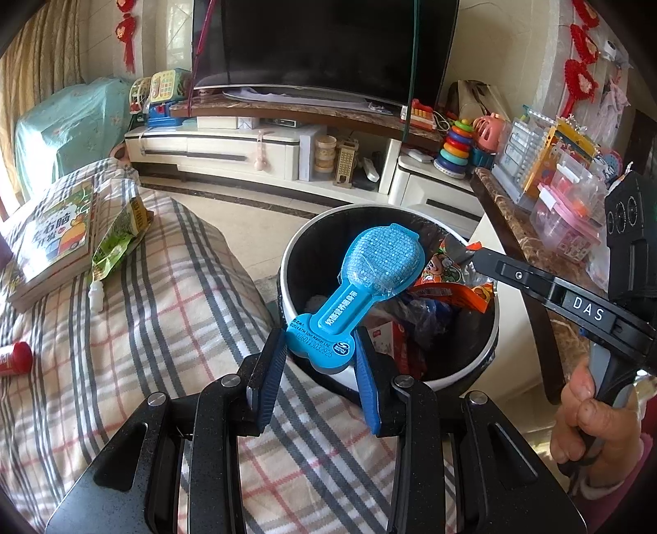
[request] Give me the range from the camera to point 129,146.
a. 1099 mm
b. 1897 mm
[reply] a
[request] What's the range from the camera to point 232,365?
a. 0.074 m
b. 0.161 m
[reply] b
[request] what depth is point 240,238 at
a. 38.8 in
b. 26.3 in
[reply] a
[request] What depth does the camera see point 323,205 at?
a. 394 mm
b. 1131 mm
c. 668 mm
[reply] b
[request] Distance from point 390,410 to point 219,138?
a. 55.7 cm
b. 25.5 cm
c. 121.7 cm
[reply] c
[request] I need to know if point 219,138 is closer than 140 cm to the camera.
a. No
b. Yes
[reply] b
